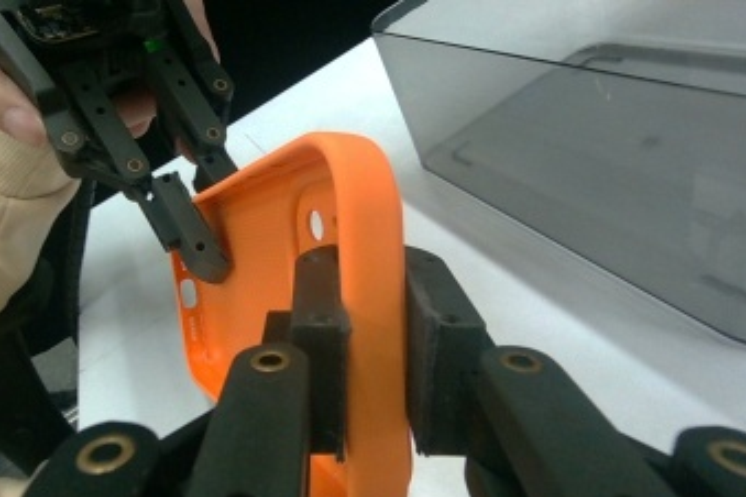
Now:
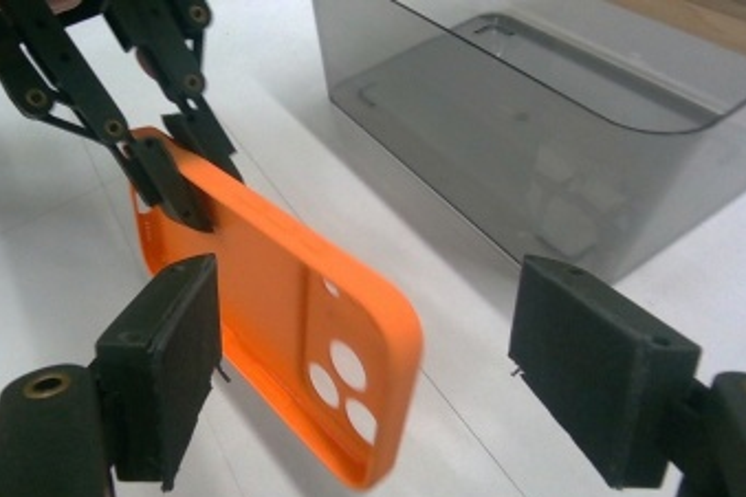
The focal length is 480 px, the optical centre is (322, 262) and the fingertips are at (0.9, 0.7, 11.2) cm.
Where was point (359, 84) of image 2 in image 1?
[452, 146]
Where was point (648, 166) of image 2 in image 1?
out of view
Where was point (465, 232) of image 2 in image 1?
[606, 286]
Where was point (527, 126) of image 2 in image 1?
[659, 150]
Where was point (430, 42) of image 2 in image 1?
[526, 89]
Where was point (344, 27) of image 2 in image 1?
[423, 91]
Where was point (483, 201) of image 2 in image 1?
[622, 246]
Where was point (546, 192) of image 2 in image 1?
[717, 233]
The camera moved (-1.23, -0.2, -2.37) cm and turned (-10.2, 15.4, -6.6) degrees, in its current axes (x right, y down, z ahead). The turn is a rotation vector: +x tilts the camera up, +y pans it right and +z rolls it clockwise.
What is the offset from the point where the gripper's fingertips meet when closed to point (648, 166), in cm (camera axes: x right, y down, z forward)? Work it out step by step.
In image 1: out of view, so can't triangulate
Estimated depth ≈ 15.2 cm
Right of the camera = (x − centre x) × depth ÷ focal length = (648 − 322) × 15.2 ÷ 480 = 10.3 cm
Down from the camera = (y − centre y) × depth ÷ focal length = (166 − 262) × 15.2 ÷ 480 = -3.0 cm
From the fingertips = (right, down, depth) − fingertips = (10.3, -3.0, 15.2) − (0.9, 0.7, 11.2) = (9.4, -3.7, 4.0) cm
Between the fingers? no
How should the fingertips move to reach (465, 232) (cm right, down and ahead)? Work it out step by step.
In image 1: (606, 286)
Lens distortion: small, but the point shifts too little to triangulate reliably
Estimated depth ≈ 25.5 cm
Right of the camera = (x − centre x) × depth ÷ focal length = (465 − 322) × 25.5 ÷ 480 = 7.6 cm
Down from the camera = (y − centre y) × depth ÷ focal length = (232 − 262) × 25.5 ÷ 480 = -1.6 cm
From the fingertips = (right, down, depth) − fingertips = (7.6, -1.6, 25.5) − (0.9, 0.7, 11.2) = (6.7, -2.3, 14.3) cm
Between the fingers? no
